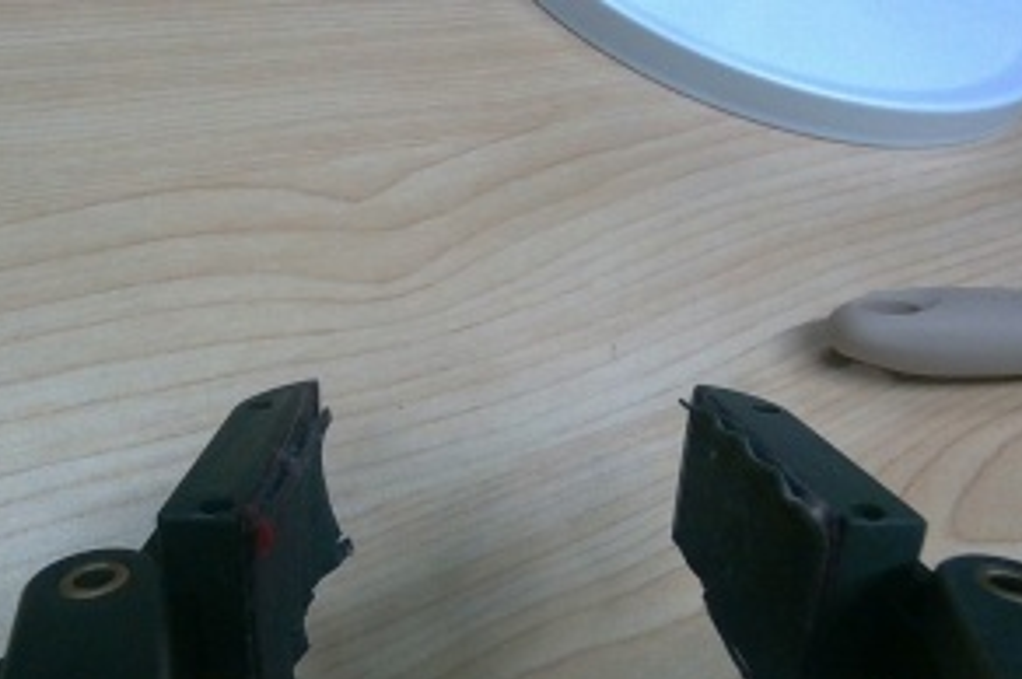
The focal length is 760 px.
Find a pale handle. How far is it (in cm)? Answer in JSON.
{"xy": [957, 334], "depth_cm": 16.1}
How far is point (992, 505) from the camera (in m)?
0.16
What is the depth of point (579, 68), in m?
0.22
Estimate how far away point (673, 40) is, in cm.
21.1
